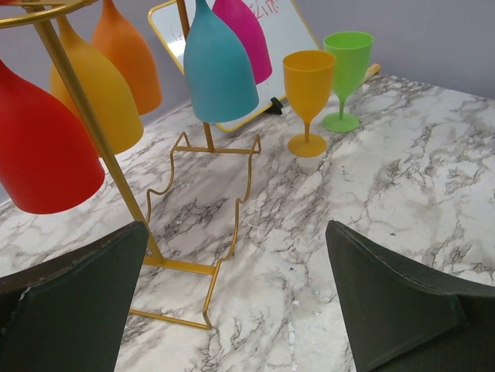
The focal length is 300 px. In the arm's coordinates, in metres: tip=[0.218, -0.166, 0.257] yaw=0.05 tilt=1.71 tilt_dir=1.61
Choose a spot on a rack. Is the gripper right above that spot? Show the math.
Rack: at (116, 179)
Where the gripper would land: below the picture
Offset right in the picture ≈ -0.124 m
Offset up in the picture ≈ 0.115 m
Picture right, in the arm's axes = (cos(yaw), sin(yaw)) = (cos(0.05), sin(0.05)) = (0.999, 0.050)
Picture up, in the arm's axes = (-sin(yaw), cos(yaw)) = (-0.050, 0.999)
Move = offset right × picture right + offset up × picture up = -0.124 × (0.999, 0.050) + 0.115 × (-0.050, 0.999) = (-0.130, 0.109) m
Target = tip + move = (0.218, -0.166) + (-0.130, 0.109) = (0.088, -0.057) m
Length of the move = √((-0.130)² + 0.109²) = 0.170 m
Lined up (within 0.02 m)? 0.170 ≥ 0.02, so no
